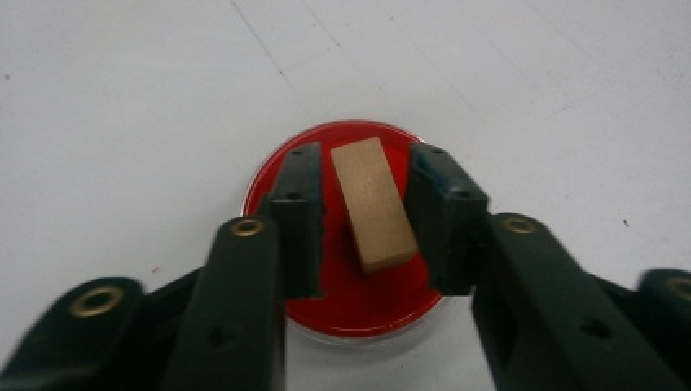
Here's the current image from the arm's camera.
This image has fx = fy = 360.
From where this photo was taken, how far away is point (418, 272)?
~114 mm.
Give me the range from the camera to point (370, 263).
~97 mm.
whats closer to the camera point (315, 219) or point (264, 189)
Point (315, 219).
